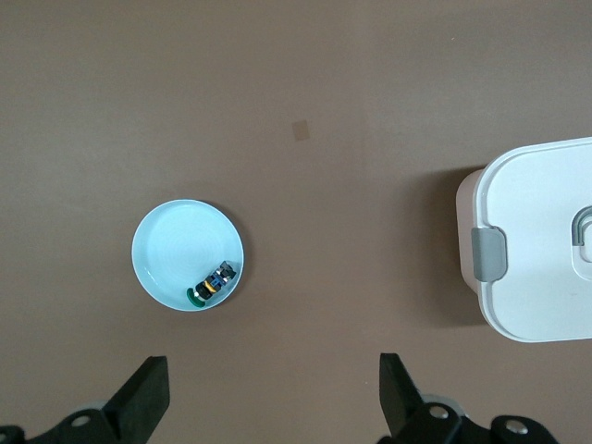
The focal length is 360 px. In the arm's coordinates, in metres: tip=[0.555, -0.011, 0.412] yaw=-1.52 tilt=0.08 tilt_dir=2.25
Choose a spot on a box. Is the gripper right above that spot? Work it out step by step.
Box: at (528, 240)
Where the gripper would land: (308, 229)
Gap right in the image ≈ 0.262 m
Gap up in the image ≈ 0.006 m, after correcting for the viewing angle (in raw pixels, the point is below the landing spot)
Image right, in the arm's axes = (cos(yaw), sin(yaw)) = (cos(-1.52), sin(-1.52)) = (0.051, -0.999)
Image up, in the arm's axes = (-sin(yaw), cos(yaw)) = (0.999, 0.051)
Move = gap right · image right + gap up · image up = 0.262 · (0.051, -0.999) + 0.006 · (0.999, 0.051) = (0.019, -0.261) m
Target = tip + move = (0.555, -0.011) + (0.019, -0.261) = (0.574, -0.272) m
Distance to move = √(0.019² + (-0.261)²) = 0.262 m
Lined up (within 0.02 m)? 0.262 ≥ 0.02, so no
